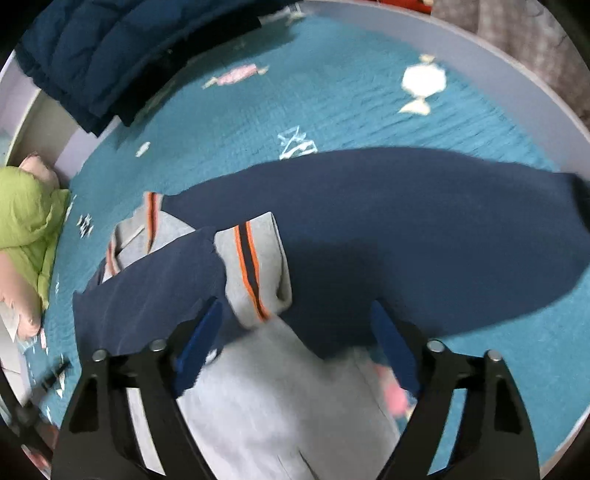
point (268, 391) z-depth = 15.8 cm
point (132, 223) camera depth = 28.7 cm
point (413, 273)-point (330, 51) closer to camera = Point (413, 273)
